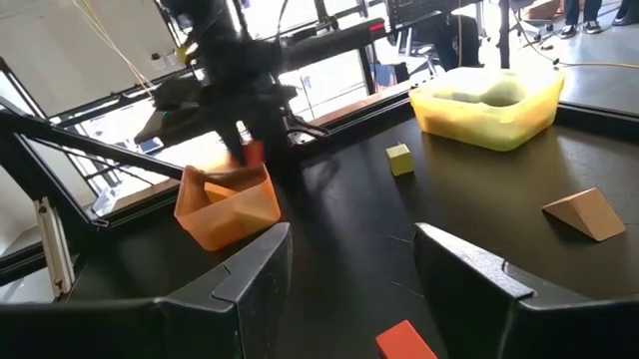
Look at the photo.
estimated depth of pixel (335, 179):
50.0 centimetres
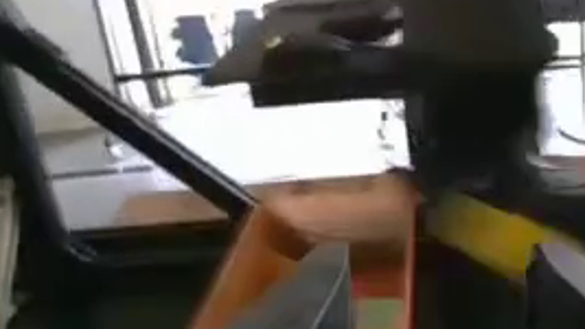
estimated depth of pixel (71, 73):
57.8 centimetres
